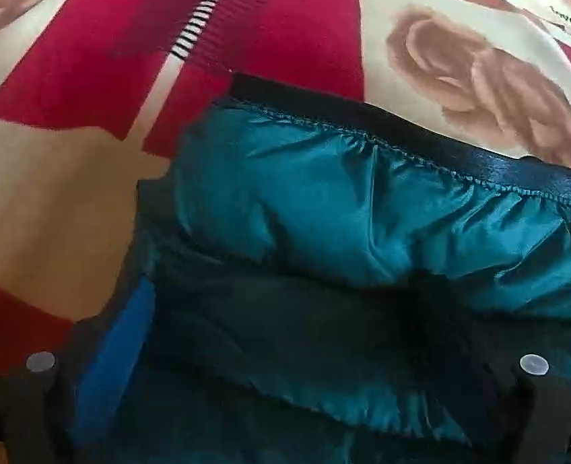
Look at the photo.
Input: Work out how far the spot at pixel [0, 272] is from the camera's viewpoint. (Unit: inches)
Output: The camera is 6.6 in from the spot at pixel [0, 272].
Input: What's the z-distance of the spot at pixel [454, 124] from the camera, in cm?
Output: Approximately 26.1 cm.
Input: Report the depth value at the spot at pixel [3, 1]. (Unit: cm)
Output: Roughly 27.4 cm from the viewpoint.
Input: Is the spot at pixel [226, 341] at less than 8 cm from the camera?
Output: No.
